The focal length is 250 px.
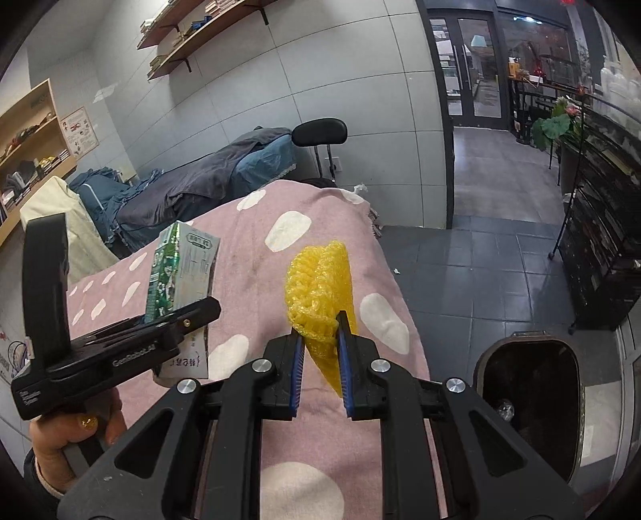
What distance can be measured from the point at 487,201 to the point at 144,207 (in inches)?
95.79

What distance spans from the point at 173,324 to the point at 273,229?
0.235m

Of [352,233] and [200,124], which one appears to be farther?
[200,124]

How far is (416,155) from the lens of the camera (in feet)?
3.588

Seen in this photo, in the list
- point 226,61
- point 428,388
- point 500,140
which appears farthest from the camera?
point 500,140

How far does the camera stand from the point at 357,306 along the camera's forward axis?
222mm

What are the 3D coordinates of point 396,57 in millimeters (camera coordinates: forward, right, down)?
(777, 326, -887)

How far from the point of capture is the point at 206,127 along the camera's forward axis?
1441 millimetres

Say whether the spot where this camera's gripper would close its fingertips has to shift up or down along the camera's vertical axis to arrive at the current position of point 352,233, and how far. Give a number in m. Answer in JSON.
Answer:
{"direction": "up", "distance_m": 0.070}

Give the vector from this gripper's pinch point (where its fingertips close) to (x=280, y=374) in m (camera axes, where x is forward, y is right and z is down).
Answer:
(-0.051, -0.016, 0.004)

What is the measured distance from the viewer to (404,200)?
1305mm

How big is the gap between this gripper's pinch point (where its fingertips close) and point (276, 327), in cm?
12.7

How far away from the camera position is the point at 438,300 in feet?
3.240

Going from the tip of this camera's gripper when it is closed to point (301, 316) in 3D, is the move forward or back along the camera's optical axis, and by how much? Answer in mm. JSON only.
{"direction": "back", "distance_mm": 22}

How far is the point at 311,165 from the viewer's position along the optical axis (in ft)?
4.151

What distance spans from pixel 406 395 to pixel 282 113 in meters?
1.442

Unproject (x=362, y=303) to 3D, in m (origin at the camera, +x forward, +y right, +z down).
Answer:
(0.227, 0.038, 0.042)

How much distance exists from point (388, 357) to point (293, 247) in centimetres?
18.0

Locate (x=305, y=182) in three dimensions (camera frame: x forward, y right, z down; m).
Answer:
(1.163, -0.080, -0.372)

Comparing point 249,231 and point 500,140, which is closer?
point 249,231

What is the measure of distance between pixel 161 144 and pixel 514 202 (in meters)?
3.092

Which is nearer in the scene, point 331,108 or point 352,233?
point 352,233

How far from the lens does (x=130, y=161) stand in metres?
2.106

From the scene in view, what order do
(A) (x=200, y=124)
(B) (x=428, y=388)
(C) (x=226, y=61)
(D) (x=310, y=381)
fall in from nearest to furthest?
(B) (x=428, y=388)
(D) (x=310, y=381)
(C) (x=226, y=61)
(A) (x=200, y=124)

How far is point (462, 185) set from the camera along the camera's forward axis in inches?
73.92

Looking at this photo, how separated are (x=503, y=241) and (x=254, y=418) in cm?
146.7

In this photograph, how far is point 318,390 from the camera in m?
0.161
